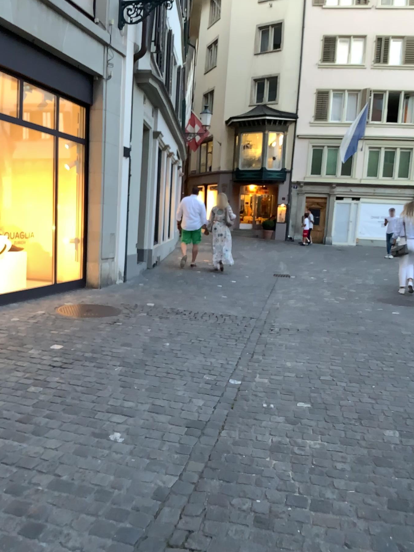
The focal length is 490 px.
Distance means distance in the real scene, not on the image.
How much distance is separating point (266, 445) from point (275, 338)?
2.33 metres

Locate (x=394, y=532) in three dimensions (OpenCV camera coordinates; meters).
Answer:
(0.76, 1.05, 2.01)

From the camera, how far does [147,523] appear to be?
2.02 m

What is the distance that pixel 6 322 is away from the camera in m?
4.87

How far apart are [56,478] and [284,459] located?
115 centimetres

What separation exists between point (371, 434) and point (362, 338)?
2.23m

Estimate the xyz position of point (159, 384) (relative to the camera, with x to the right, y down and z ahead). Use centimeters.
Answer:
(-35, 79, 356)

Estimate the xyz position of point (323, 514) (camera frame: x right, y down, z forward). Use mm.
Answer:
(501, 1025, 2113)

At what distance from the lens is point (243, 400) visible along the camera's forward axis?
3.36 metres

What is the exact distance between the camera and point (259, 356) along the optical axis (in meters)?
4.38

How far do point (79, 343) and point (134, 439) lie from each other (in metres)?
1.86

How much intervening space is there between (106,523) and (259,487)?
0.72 metres

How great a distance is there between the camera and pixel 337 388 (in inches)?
143

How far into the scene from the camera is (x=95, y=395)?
3.26 m

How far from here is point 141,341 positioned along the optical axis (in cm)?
463

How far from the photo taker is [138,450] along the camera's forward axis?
2590 mm

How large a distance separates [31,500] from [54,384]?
4.43 feet

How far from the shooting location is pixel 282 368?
13.4ft
